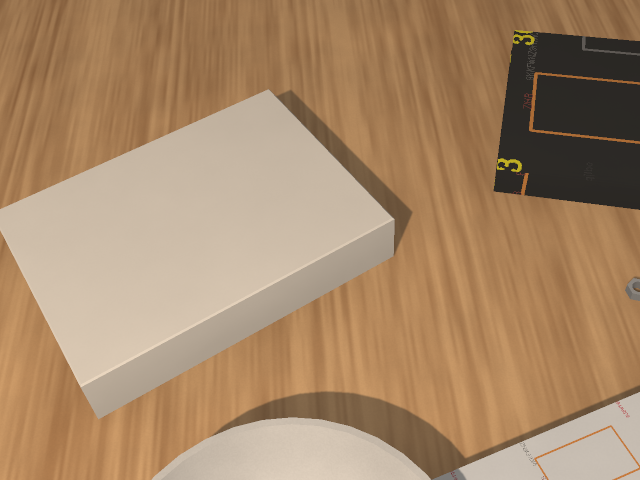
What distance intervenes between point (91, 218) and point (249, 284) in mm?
94

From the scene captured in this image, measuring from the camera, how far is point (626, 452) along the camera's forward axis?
33.5 cm

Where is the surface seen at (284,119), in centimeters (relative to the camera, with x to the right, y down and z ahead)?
(-2.0, -6.7, 44.9)

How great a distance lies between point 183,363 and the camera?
378 millimetres

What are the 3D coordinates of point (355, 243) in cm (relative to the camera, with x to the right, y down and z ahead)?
(1.7, 0.2, 39.4)

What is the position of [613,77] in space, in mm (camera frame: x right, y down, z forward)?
(174, -96, 480)

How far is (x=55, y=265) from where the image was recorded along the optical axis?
39.1 centimetres

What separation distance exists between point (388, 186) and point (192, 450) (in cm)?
19.8

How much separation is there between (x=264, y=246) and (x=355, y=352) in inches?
2.64

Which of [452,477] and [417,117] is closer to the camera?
[452,477]

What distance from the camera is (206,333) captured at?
0.373 meters

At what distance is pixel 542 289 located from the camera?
1.325 ft

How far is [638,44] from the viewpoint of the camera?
0.498 metres

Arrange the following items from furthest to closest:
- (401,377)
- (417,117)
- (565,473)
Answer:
(417,117), (401,377), (565,473)

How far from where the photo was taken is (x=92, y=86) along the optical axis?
526 mm

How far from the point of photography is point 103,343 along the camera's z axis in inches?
14.18

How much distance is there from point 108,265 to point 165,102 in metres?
0.158

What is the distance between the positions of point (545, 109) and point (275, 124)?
15.6 cm

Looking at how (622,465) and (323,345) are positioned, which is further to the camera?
(323,345)

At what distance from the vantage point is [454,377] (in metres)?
0.375

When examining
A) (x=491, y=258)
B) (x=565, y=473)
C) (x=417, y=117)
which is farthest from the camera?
(x=417, y=117)

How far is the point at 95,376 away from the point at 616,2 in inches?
16.76

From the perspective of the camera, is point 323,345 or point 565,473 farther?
point 323,345
